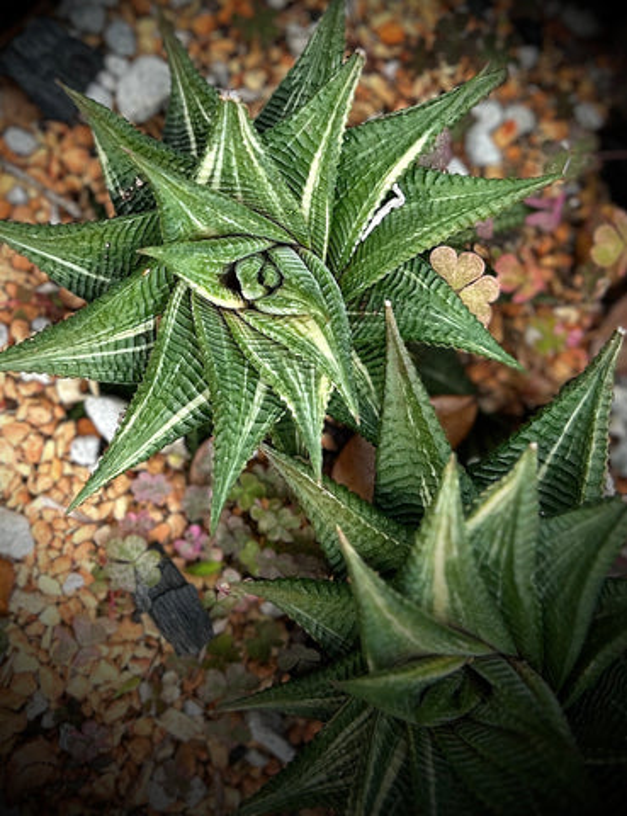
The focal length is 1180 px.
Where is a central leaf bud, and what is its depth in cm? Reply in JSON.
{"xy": [257, 276], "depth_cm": 22.3}
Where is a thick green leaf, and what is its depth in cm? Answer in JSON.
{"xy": [231, 402], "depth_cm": 22.5}
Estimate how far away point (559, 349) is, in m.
0.356
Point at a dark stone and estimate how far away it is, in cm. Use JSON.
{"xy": [175, 609], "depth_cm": 30.0}
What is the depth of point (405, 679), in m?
0.190
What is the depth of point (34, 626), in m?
0.303
